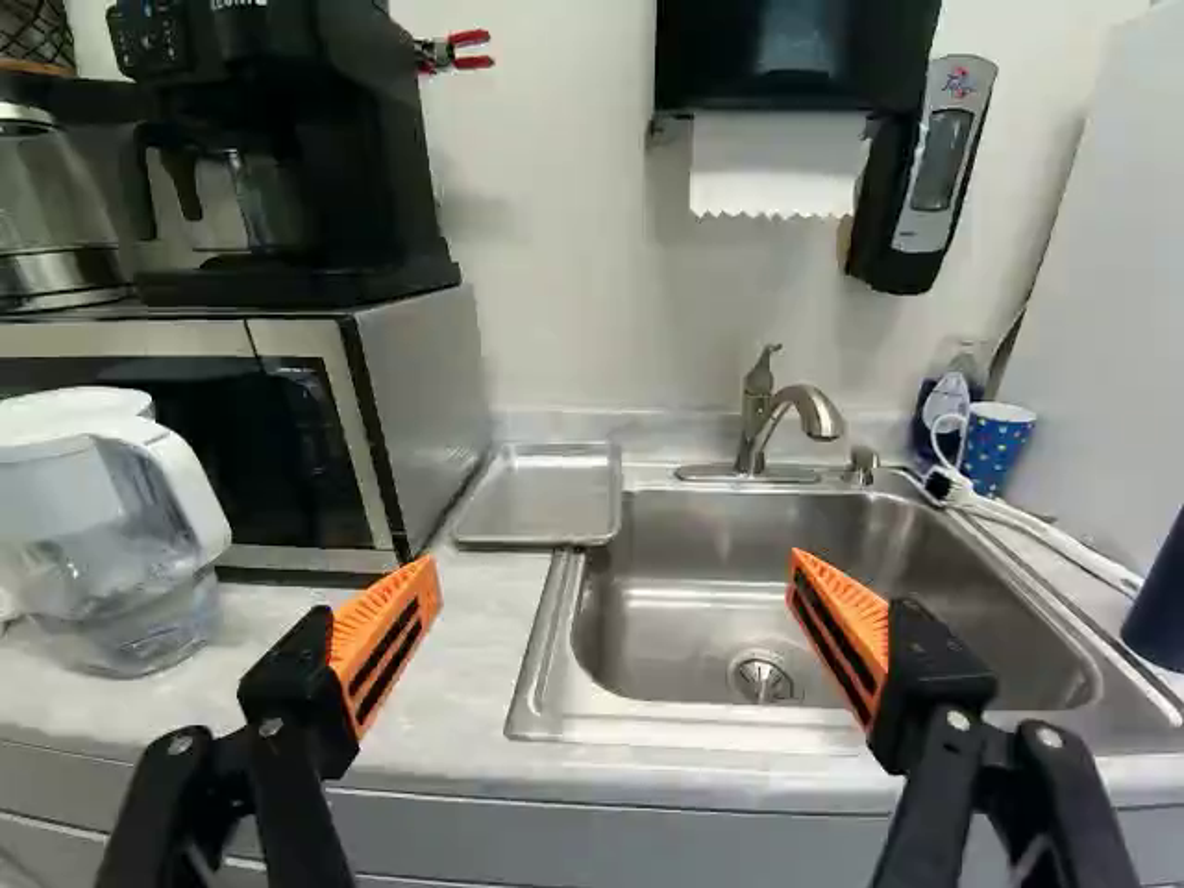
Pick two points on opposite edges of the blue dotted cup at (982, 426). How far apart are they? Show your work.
True size ~ 11.7 cm
Edges: (962, 470), (995, 402)
Size in pixels = sqrt((995 - 962)**2 + (470 - 402)**2) = 76 px
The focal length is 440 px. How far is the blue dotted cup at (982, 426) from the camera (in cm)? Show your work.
Distance from the camera = focal length * true size / size in pixels = 440 * 11.7 / 76 = 67.7 cm
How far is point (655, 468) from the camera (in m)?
0.828
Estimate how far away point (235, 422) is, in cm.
44.6
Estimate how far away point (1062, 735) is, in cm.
9.7
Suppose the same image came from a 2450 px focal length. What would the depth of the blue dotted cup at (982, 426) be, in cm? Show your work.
Distance from the camera = focal length * true size / size in pixels = 2450 * 11.7 / 76 = 377.2 cm
